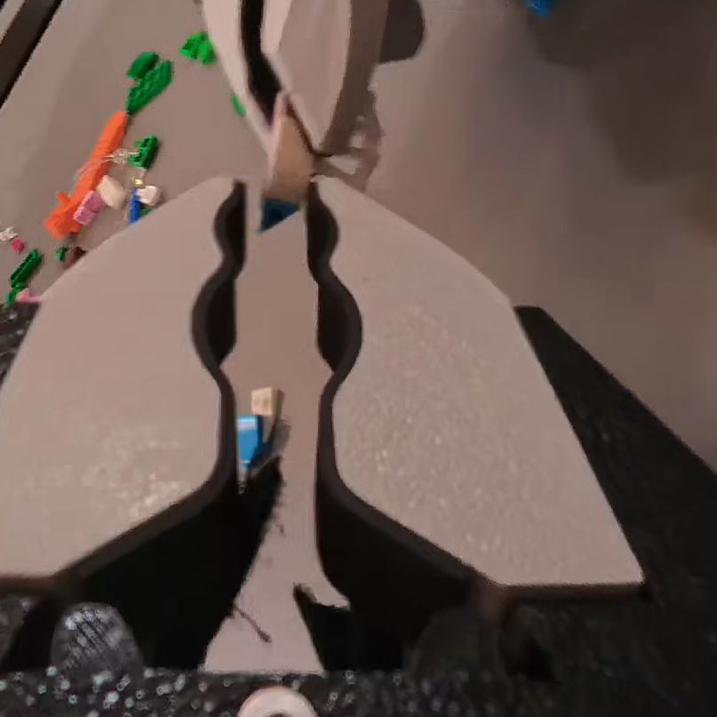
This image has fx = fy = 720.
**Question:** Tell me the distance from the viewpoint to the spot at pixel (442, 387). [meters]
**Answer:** roughly 0.086 meters

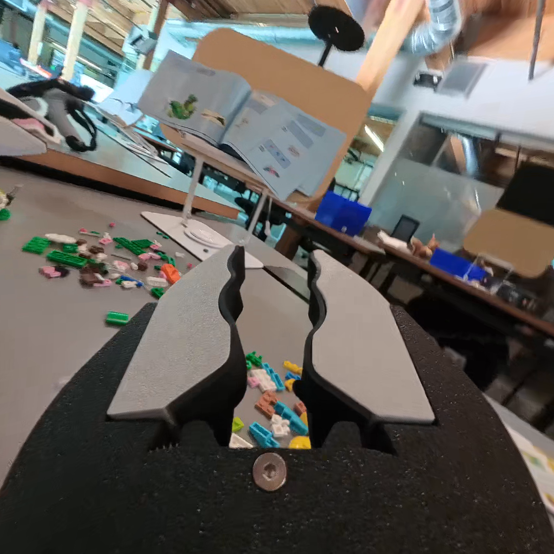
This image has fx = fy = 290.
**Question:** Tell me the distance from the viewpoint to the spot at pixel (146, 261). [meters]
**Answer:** roughly 0.383 meters

